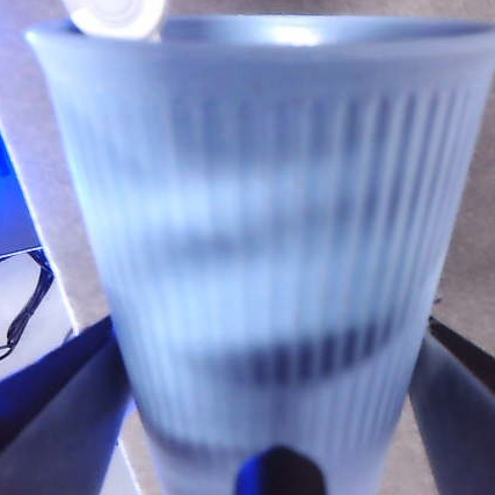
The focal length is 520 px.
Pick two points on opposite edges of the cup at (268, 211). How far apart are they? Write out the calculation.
Actual size ≈ 8.9 cm
Edges: (268, 16), (268, 449)
Apparent size = 449 − 16 = 433 px
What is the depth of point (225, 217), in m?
0.07
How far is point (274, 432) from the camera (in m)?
0.09
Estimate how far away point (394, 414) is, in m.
0.10
